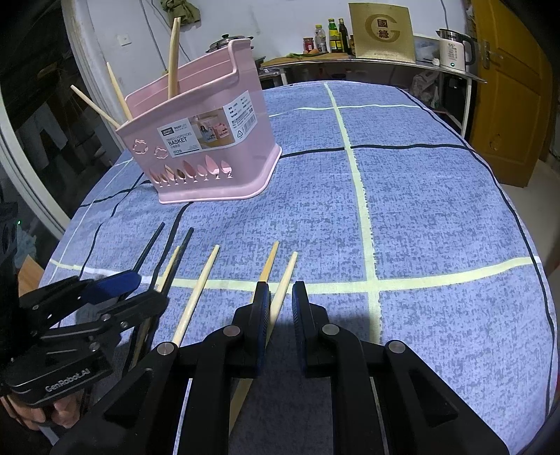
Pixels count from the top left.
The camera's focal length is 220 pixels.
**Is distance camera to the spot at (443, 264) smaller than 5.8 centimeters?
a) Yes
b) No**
b) No

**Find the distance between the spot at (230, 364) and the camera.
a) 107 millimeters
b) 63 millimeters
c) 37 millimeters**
b) 63 millimeters

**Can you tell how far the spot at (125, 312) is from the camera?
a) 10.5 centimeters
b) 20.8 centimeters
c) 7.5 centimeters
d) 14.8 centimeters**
a) 10.5 centimeters

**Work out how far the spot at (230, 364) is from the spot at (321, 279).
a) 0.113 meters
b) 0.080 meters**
b) 0.080 meters

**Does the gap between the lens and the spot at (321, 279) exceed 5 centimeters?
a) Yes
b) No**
a) Yes

